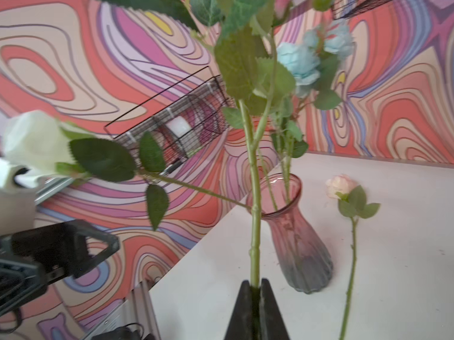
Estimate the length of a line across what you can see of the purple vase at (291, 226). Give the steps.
Physical size ≈ 22.1 cm
Edges: (272, 175), (316, 291)
Size in pixels = √((316 − 272)² + (291 − 175)²) = 124 px
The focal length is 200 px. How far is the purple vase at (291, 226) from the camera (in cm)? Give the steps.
Distance = focal length × physical size ÷ size in pixels = 200 × 22.1 ÷ 124 = 35.6 cm
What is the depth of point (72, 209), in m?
0.53
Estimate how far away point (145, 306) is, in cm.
56.8
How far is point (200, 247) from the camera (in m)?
0.66
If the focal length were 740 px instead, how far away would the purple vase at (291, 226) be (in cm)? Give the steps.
Distance = focal length × physical size ÷ size in pixels = 740 × 22.1 ÷ 124 = 131.9 cm
